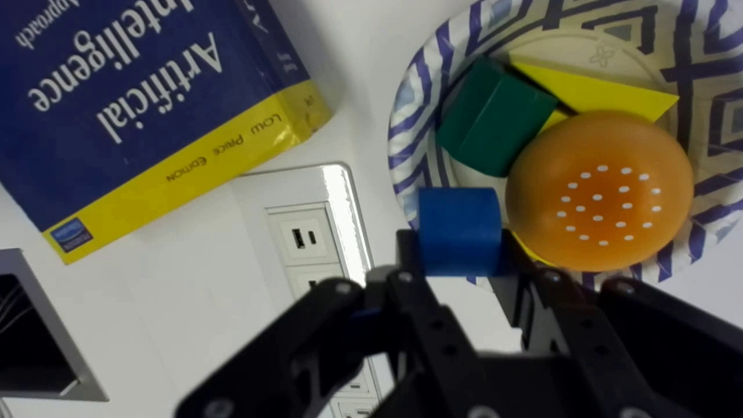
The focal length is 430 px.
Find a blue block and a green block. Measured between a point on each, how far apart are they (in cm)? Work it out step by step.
Blue block: pixel (460, 228), depth ≈ 15.4 cm
Green block: pixel (501, 109), depth ≈ 17.4 cm
Difference across the image ≈ 5.2 cm
Depth difference = 17.4 - 15.4 = 2.0 cm
Total distance = sqrt(difference across the image^2 + depth difference^2) = sqrt(5.2^2 + 2.0^2) = 5.6 cm
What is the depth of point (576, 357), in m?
0.086
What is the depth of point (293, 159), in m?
0.243
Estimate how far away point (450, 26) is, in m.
0.162
